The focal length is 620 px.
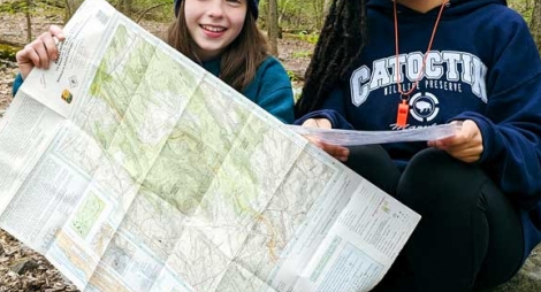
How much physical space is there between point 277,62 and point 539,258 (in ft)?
3.50

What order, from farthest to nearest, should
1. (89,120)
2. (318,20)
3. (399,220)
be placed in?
1. (318,20)
2. (89,120)
3. (399,220)

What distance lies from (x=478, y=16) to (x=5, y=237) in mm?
2290

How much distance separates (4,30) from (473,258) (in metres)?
11.1

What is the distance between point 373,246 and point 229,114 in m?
0.46

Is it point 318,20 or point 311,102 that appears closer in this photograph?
point 311,102

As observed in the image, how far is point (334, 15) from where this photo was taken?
187cm

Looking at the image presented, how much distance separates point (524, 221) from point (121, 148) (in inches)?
42.0

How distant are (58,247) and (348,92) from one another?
0.92 meters

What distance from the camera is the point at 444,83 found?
1704mm

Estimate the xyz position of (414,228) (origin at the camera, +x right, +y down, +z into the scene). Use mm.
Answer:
(341, 194, 1463)

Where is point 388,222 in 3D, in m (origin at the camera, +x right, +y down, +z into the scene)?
(0.27, 0.17, 1.42)

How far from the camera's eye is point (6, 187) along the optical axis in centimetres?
170

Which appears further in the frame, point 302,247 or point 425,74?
point 425,74

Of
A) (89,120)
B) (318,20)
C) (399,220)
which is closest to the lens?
(399,220)

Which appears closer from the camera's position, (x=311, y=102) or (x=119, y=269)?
(x=119, y=269)

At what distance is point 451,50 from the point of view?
1722mm

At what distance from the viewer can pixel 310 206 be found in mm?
1445

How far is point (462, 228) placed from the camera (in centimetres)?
146

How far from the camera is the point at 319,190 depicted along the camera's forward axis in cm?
144

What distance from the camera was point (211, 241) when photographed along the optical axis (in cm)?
152

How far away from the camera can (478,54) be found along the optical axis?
1.69 m

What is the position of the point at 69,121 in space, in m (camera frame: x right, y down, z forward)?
(-0.53, -0.07, 1.68)
